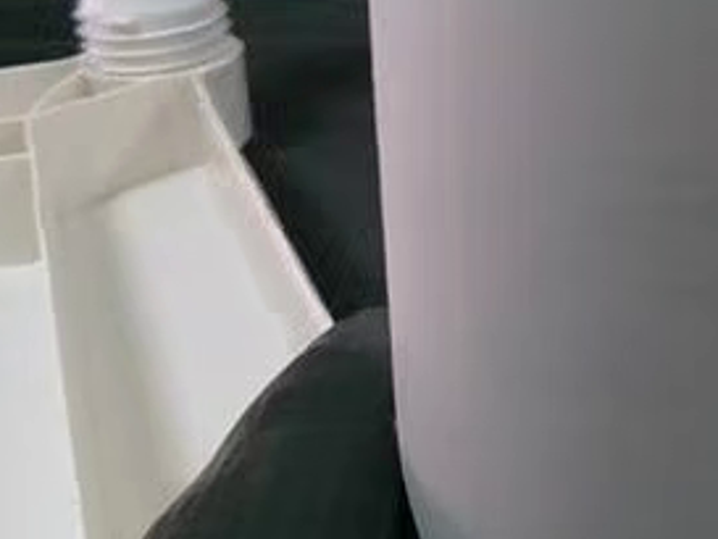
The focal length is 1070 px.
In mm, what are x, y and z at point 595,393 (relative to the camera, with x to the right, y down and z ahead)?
(12, 6, 54)

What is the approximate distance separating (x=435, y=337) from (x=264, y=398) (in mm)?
23

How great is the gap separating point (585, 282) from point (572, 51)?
12mm

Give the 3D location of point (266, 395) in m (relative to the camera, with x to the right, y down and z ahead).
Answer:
(-0.006, 0.009, 0.079)

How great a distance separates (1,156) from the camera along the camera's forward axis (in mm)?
370

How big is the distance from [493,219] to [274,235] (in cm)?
26.0

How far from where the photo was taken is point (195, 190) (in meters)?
0.378

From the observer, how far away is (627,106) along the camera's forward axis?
50 millimetres

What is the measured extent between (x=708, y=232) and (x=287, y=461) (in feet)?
0.104

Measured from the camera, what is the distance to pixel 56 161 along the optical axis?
1.223ft

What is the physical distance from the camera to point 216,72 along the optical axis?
0.384 metres

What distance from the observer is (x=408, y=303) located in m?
0.061

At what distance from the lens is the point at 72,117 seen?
1.229 ft

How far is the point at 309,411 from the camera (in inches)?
2.86

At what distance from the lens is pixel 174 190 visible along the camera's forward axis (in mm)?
380

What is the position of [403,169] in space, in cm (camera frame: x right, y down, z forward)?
(0.3, -0.6, 5.9)
